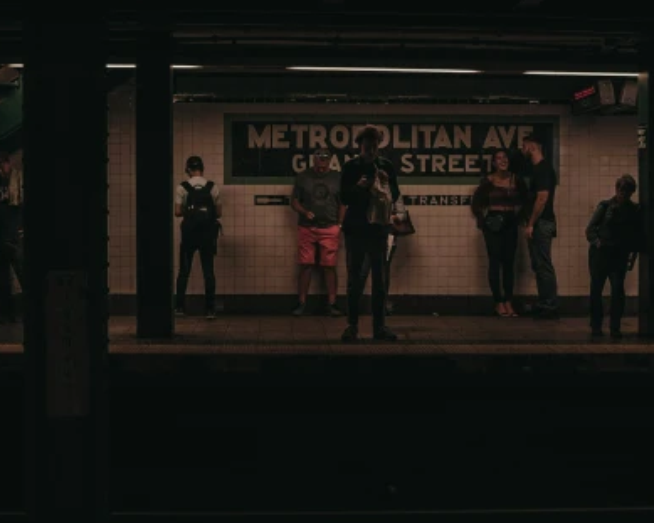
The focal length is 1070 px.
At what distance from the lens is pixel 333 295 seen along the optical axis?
13.0 metres

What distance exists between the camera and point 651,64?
35.3ft

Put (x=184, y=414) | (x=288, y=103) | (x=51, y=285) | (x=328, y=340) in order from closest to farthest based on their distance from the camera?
(x=51, y=285), (x=184, y=414), (x=328, y=340), (x=288, y=103)

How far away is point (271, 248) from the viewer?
1347cm

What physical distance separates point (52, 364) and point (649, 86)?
7895 millimetres

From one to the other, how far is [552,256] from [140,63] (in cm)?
585

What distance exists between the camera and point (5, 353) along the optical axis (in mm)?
8958

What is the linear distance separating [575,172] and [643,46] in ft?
9.90

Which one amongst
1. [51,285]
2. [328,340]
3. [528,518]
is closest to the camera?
[51,285]

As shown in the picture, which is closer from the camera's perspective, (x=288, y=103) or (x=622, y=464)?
(x=622, y=464)

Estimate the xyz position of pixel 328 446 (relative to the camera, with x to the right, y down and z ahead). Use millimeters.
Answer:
(14, 1313, 7670)

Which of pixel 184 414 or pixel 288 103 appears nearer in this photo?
pixel 184 414

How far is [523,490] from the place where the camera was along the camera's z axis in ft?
21.9

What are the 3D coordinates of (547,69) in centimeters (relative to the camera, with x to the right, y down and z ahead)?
(235, -204, 1130)

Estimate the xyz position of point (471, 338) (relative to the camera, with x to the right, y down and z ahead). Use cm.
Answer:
(144, 77, 1068)

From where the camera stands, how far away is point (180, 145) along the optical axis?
13460 mm

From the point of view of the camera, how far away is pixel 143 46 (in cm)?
1071

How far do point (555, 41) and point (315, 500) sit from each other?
6.39 metres

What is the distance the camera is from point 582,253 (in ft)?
44.8

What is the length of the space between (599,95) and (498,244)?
214 centimetres

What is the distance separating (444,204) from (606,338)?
3.35 metres

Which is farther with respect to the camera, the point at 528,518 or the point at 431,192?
the point at 431,192

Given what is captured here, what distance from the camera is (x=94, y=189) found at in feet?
15.6
